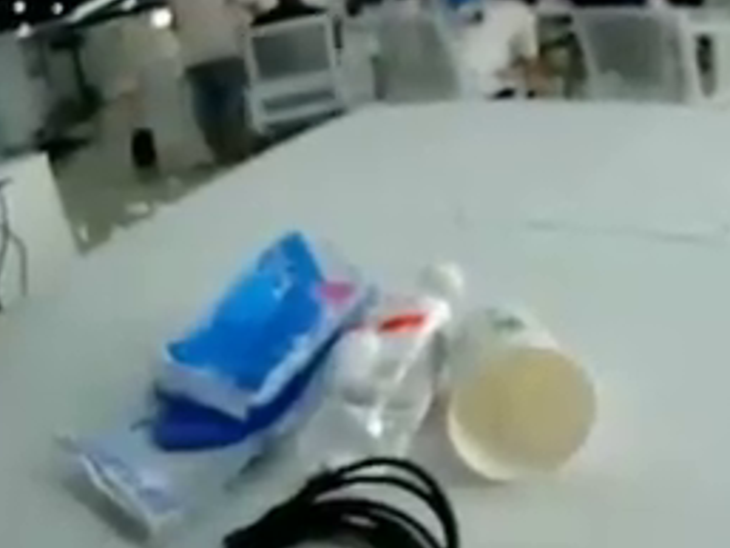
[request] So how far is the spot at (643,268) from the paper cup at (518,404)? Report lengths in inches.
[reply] 9.3 inches
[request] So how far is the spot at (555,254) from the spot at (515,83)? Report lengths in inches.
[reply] 90.1 inches
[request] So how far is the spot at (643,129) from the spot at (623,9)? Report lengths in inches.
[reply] 51.1 inches
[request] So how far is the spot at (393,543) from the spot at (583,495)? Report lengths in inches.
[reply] 3.6 inches
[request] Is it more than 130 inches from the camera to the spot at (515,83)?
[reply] nope
